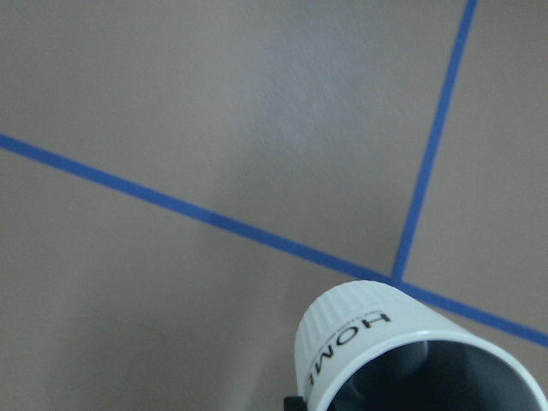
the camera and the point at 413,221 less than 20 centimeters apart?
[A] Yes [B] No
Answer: B
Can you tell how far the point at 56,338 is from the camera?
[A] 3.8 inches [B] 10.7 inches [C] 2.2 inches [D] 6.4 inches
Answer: B
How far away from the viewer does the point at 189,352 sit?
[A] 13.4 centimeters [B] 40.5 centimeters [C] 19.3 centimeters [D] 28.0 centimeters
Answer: D
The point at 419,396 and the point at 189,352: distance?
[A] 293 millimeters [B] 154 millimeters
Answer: B
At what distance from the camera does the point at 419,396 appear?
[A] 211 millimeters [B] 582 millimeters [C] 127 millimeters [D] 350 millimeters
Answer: A
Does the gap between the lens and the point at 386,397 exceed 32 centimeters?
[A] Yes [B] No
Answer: B
